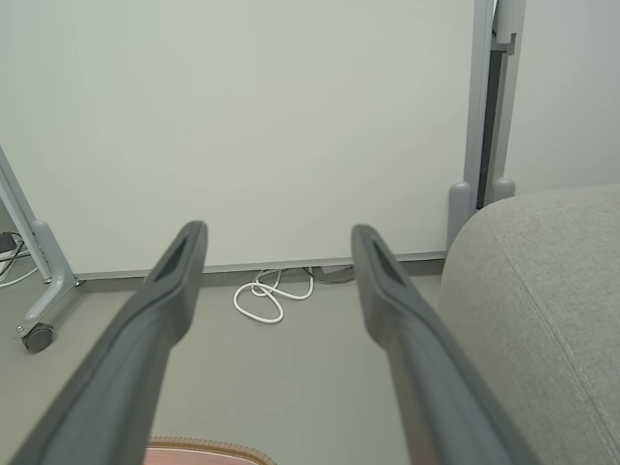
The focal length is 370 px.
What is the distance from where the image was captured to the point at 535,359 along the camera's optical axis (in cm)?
29.3

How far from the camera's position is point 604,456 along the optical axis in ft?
0.723

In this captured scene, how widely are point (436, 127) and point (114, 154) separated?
25.57 inches

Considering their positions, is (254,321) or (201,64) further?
(254,321)

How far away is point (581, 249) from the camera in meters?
0.343

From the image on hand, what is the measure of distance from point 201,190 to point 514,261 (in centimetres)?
60.3

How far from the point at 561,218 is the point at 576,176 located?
0.424 meters

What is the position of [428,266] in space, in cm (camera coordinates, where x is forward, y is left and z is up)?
(91.9, -28.5, -8.1)

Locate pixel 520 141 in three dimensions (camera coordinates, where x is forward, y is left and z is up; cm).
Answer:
(69.3, -38.8, 16.8)

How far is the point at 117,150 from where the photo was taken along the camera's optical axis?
0.735 metres

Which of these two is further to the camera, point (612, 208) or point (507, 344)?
point (612, 208)

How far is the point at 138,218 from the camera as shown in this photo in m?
0.820

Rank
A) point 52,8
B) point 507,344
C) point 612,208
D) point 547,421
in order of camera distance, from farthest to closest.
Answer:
1. point 52,8
2. point 612,208
3. point 507,344
4. point 547,421

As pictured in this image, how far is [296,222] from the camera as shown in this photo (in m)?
0.807

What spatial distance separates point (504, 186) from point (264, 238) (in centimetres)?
50.2

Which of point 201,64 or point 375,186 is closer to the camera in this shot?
point 201,64

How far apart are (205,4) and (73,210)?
0.557 meters

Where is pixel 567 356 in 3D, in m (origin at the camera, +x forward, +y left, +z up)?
(0.273, -0.182, -0.088)

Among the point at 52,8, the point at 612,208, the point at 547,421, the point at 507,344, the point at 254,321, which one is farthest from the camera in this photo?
the point at 254,321

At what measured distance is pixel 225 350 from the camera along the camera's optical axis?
75.7cm

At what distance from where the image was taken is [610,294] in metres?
0.292

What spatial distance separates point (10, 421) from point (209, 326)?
0.408 meters

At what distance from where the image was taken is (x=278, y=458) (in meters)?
0.565
